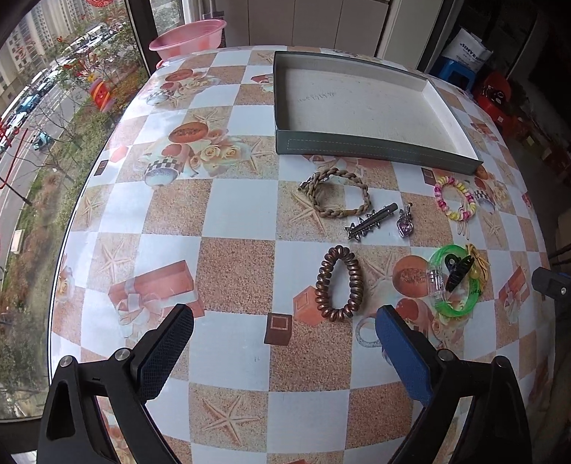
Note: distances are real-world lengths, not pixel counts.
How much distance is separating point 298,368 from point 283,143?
8.22 inches

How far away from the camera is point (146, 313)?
0.167 metres

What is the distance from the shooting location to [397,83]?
12.80 inches

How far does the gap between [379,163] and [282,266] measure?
0.165 metres

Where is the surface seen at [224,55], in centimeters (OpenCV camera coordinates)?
(-11.4, -33.7, 33.1)

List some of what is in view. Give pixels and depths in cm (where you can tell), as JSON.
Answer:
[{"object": "brown coiled spiral hair tie", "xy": [339, 283]}, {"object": "small purple heart pendant", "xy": [405, 222], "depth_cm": 20.9}, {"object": "braided tan rope bracelet", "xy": [340, 196]}, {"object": "spiky silver metal hair clip", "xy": [370, 222], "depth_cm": 20.4}]

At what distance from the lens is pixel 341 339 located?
169 millimetres

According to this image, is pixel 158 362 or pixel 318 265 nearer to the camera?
pixel 158 362

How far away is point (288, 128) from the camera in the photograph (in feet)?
0.825

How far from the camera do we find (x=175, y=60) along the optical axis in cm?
33.5

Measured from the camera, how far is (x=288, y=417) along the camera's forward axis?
0.459 ft

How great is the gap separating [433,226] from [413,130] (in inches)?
6.03

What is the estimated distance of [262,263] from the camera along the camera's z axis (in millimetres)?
192

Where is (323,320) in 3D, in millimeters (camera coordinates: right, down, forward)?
(31, 72, 175)

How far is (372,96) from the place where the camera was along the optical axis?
0.295 m

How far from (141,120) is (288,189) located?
0.253m

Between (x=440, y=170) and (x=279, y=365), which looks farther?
(x=440, y=170)

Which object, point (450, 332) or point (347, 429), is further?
point (450, 332)
